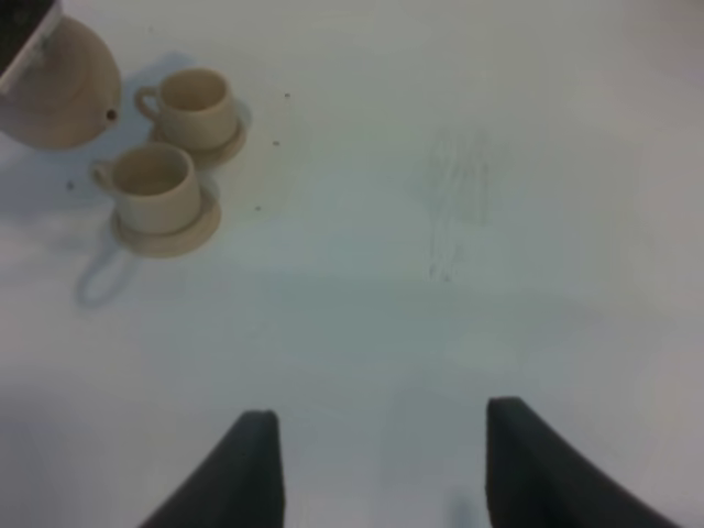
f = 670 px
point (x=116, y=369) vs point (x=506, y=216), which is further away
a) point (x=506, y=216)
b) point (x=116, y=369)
a)
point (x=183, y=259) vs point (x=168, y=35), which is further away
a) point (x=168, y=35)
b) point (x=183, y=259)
a)
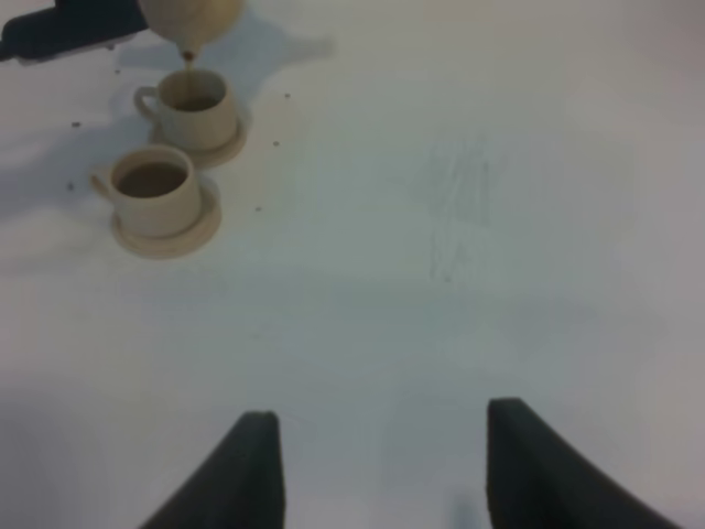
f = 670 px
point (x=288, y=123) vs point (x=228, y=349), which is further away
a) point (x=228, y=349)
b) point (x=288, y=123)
b)
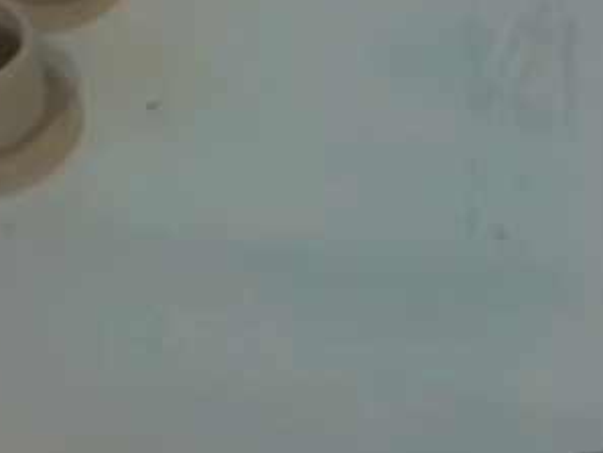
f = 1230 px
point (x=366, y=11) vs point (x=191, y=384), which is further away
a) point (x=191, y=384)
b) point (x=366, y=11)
b)
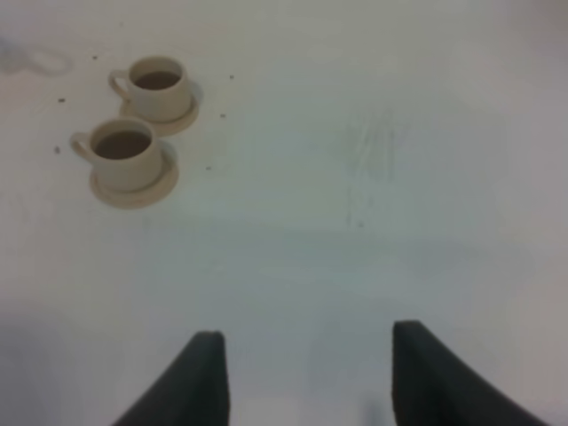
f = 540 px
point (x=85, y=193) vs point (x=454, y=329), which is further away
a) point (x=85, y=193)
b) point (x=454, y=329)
a)
